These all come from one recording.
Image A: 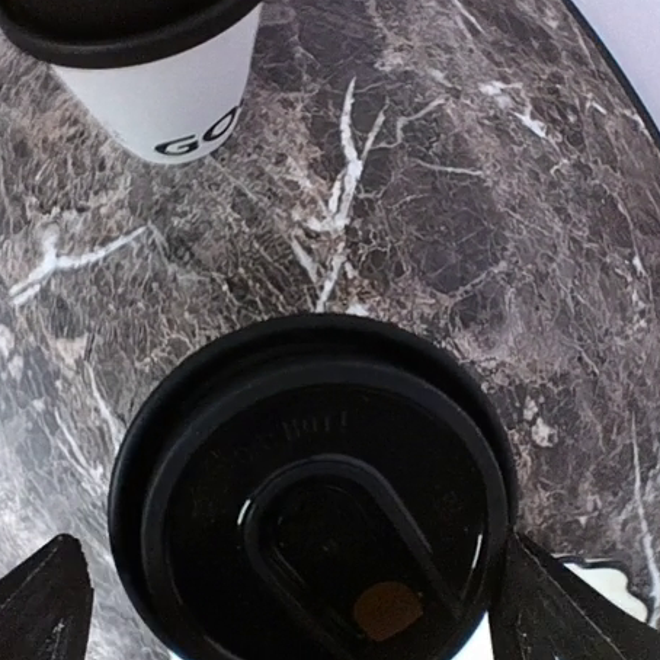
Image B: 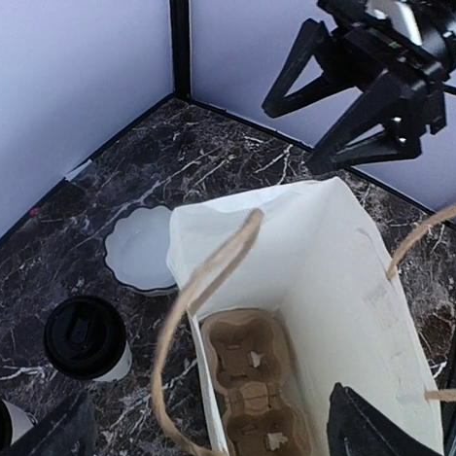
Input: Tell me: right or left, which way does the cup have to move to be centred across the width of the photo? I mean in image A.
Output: Right.
